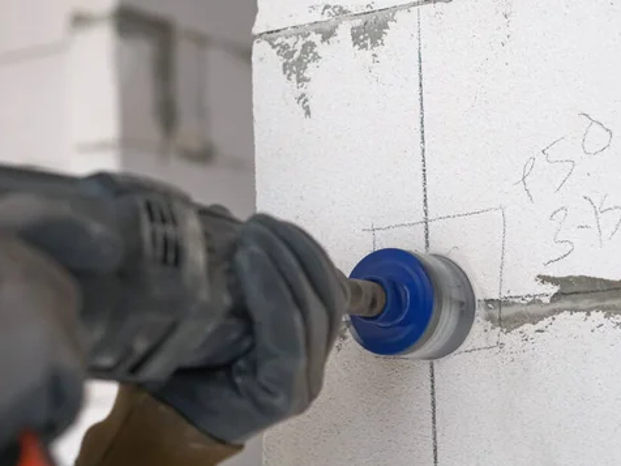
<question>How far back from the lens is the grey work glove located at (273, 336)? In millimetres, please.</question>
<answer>910mm</answer>
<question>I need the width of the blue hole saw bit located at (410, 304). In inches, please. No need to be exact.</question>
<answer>3in</answer>
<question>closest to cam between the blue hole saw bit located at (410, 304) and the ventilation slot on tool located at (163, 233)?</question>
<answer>The ventilation slot on tool</answer>
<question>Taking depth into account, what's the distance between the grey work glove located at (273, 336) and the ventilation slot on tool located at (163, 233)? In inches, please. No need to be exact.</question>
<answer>4in</answer>
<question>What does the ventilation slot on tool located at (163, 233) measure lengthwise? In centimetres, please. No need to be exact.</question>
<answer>4cm</answer>
